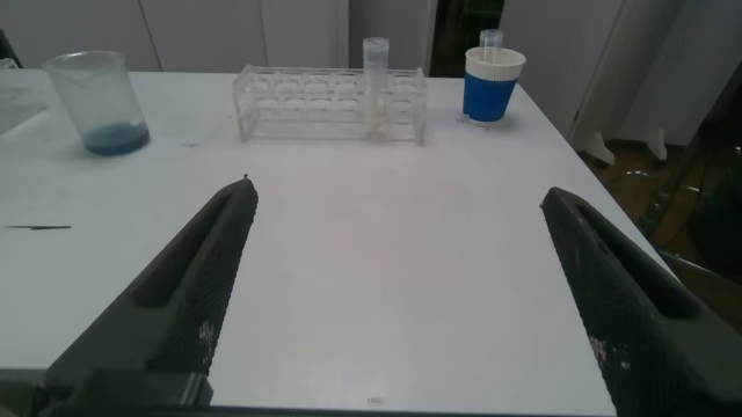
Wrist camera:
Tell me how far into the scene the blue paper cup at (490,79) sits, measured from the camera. 49.0 cm
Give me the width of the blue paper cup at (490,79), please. 6.4 cm
